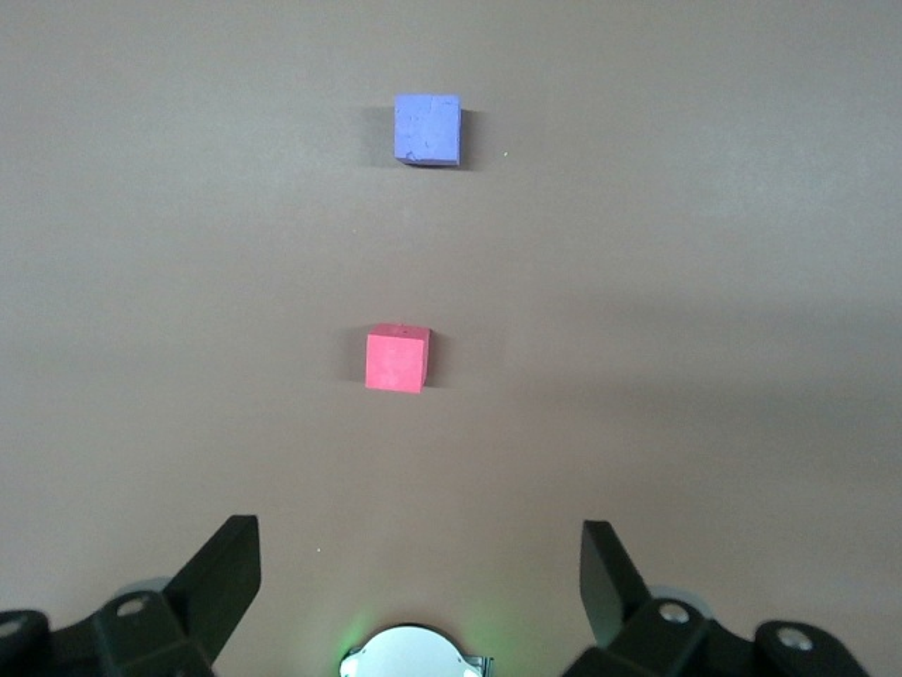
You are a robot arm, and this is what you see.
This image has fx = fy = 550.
is the block @ column 427, row 119 over 30 millimetres wide

yes

